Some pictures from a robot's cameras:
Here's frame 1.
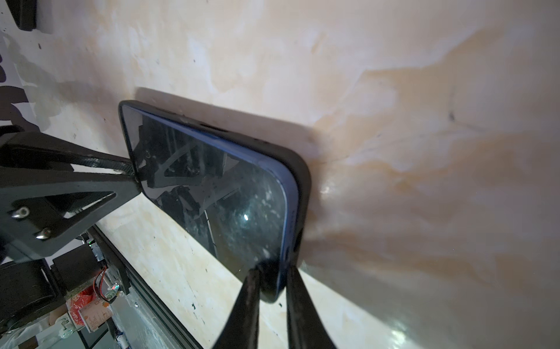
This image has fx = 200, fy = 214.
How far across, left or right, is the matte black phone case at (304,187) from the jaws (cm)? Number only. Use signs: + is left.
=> -1.4
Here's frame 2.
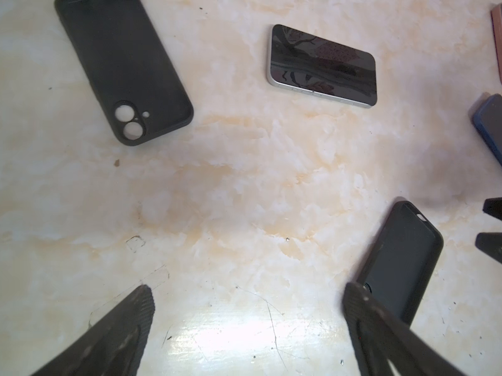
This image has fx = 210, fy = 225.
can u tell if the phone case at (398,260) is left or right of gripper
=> right
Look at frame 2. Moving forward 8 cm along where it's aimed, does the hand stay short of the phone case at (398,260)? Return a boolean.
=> true
